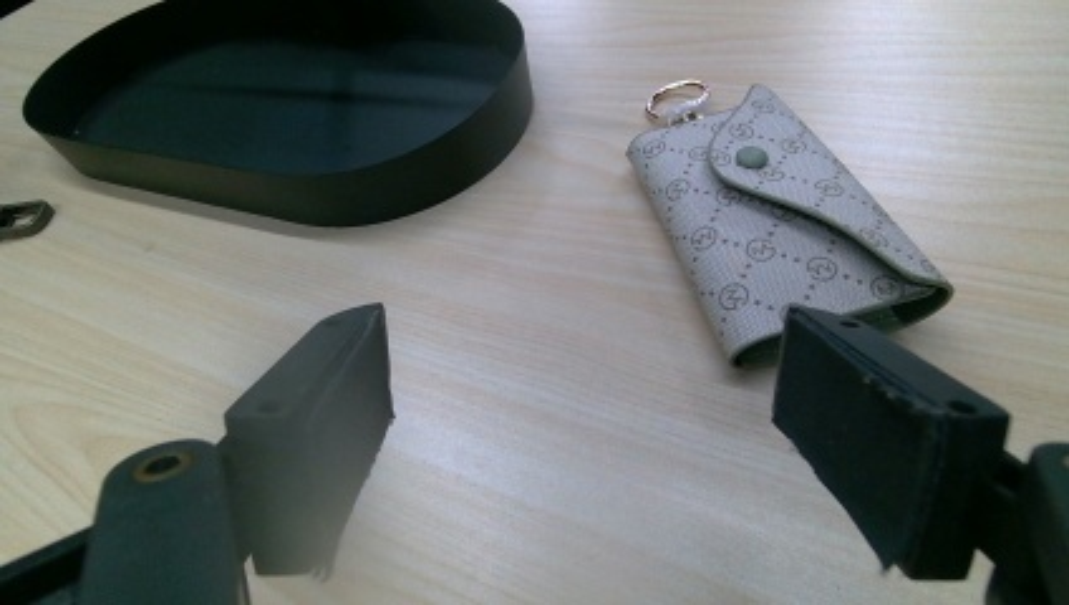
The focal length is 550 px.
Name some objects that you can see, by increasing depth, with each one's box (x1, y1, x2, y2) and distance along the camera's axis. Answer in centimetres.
- gray patterned key wallet: [628, 86, 953, 366]; 17.4 cm
- black oval tray: [23, 0, 532, 227]; 29.5 cm

